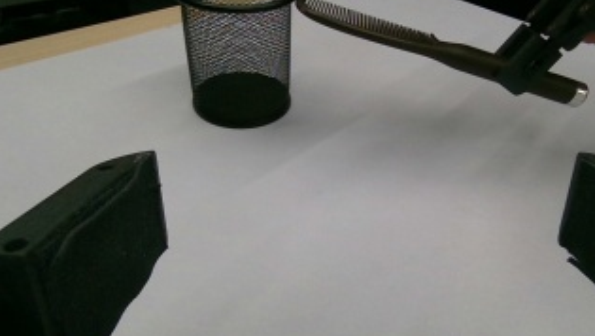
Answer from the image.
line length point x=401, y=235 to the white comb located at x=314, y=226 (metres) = No white comb visible.
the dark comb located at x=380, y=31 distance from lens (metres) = 0.283
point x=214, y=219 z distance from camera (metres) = 0.263
